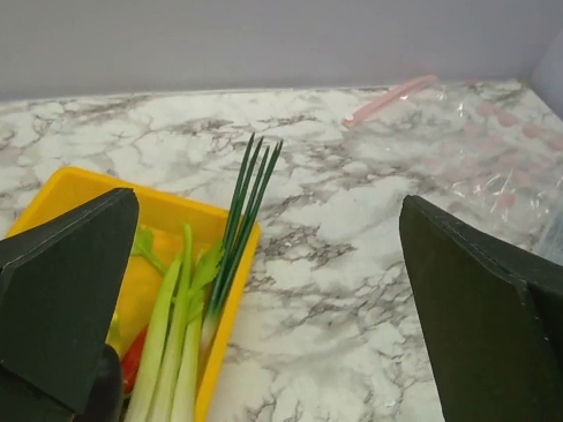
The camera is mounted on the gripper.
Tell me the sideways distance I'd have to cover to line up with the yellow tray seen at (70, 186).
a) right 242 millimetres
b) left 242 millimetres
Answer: b
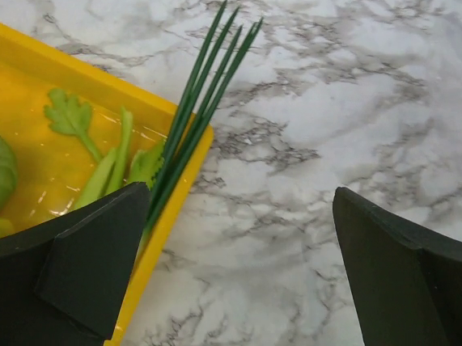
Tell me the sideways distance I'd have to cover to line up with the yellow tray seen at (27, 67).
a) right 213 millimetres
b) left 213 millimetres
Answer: b
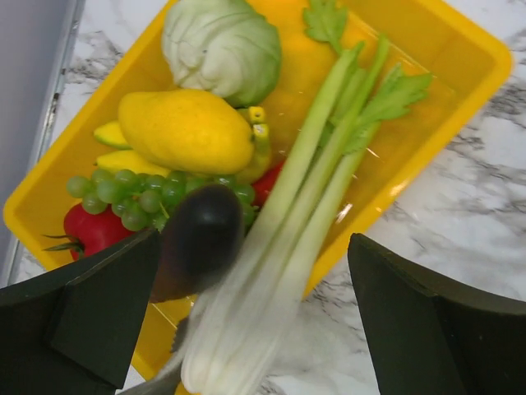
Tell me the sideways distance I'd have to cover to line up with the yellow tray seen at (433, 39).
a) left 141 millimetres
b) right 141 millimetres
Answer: b
